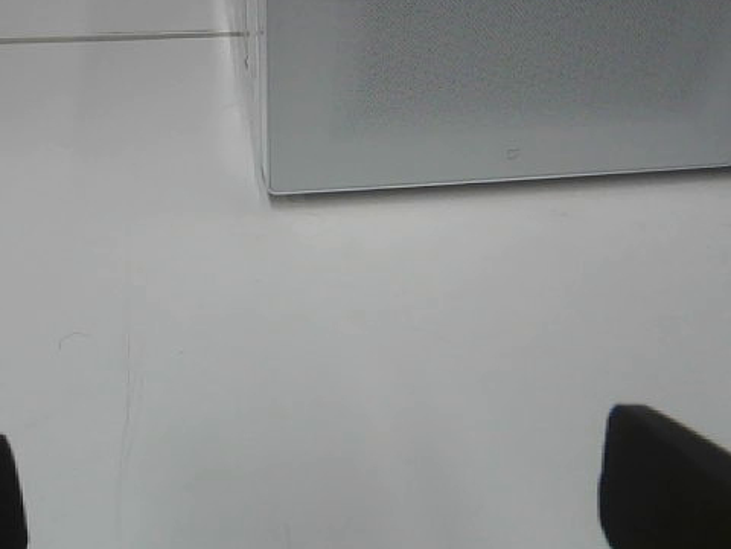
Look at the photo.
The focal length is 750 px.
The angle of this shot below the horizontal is 46 degrees.
